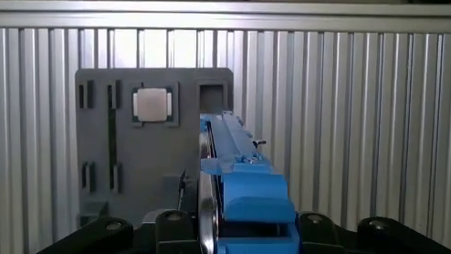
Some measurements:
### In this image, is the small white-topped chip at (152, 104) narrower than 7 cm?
yes

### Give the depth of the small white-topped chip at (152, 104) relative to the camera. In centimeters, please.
46.0 cm

